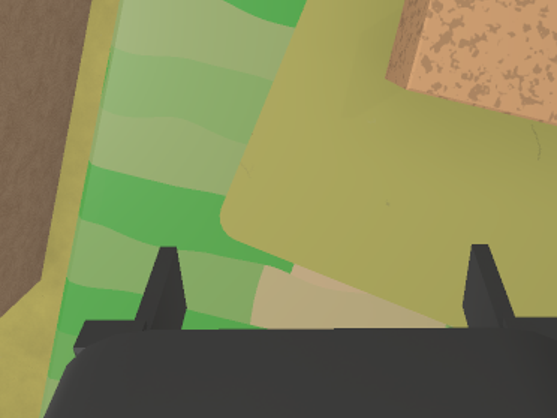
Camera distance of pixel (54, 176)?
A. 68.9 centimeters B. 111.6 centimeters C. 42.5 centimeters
B
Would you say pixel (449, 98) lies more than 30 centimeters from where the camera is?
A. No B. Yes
A
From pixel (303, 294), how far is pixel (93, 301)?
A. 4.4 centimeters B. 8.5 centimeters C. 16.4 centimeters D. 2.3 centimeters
B
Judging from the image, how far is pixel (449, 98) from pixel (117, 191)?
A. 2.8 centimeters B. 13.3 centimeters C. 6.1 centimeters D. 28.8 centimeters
B
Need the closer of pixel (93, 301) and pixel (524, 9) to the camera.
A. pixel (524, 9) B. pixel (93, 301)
A
